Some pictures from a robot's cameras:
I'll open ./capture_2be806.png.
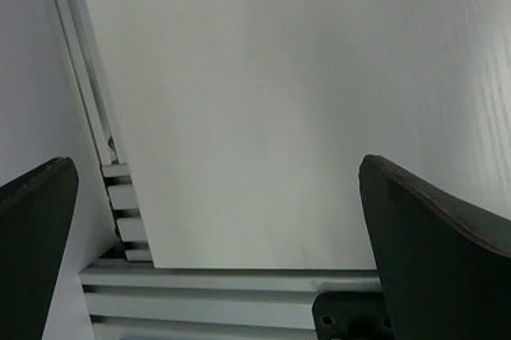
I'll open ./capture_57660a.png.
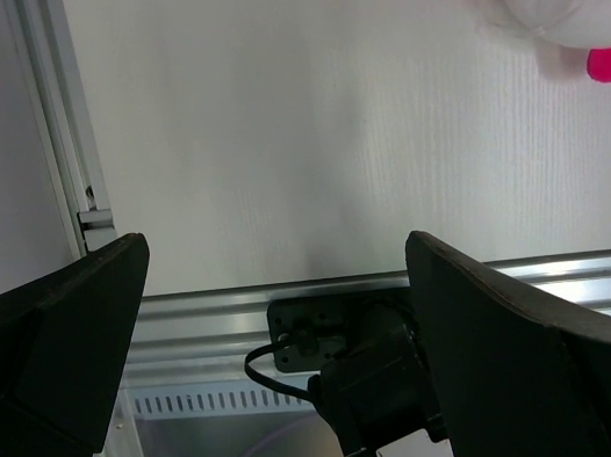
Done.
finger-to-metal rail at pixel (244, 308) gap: 28.6 cm
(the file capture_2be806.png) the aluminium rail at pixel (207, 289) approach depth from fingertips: 5.5 cm
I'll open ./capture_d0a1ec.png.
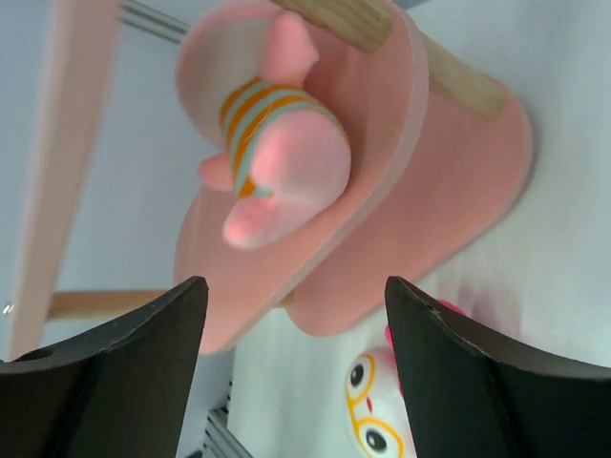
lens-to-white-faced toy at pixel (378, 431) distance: 34.5 cm
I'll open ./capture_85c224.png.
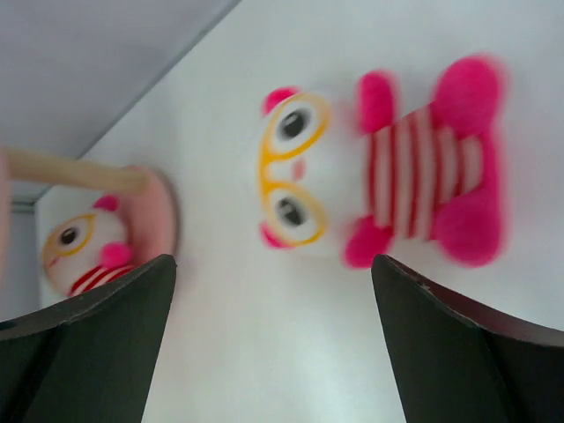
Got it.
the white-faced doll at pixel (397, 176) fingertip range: 9.8 cm
